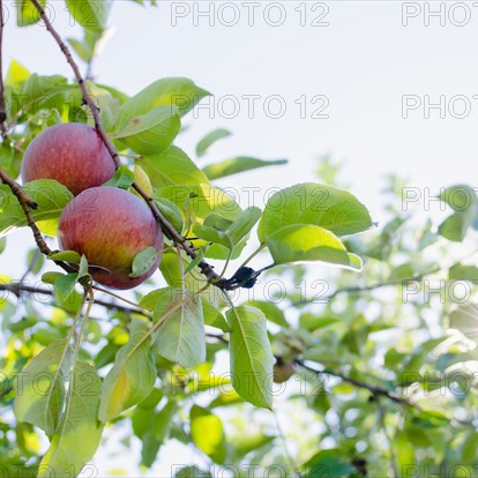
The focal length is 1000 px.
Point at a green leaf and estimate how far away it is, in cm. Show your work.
Pixel: (314, 210)
Opposite edges: (264, 210), (367, 210)
Size in the image = 367 - 264 = 103 px
Actual size ≈ 7.0 cm
Depth = focal length * actual size / size in the image = 1000 * 7.0 / 103 = 68.0 cm
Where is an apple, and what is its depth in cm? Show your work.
Pixel: (110, 233)
Opposite edges: (74, 199), (151, 274)
Size in the image = sqrt((151 - 74)^2 + (274 - 199)^2) = 107 px
Actual size ≈ 7.3 cm
Depth = focal length * actual size / size in the image = 1000 * 7.3 / 107 = 68.2 cm
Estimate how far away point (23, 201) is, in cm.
68.1
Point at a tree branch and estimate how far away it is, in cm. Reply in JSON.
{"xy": [44, 291], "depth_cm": 87.3}
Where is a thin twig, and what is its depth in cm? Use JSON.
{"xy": [427, 273], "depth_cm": 102.2}
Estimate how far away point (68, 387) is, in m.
0.698
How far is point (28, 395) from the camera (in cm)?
68.6
